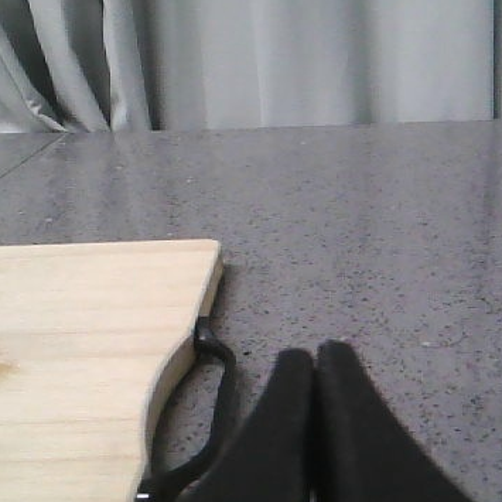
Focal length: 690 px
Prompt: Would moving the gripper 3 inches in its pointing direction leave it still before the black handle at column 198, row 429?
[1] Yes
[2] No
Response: [1] Yes

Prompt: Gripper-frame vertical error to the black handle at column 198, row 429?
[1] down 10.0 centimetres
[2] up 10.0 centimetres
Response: [1] down 10.0 centimetres

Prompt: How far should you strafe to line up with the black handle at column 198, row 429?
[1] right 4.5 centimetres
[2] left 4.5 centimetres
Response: [2] left 4.5 centimetres

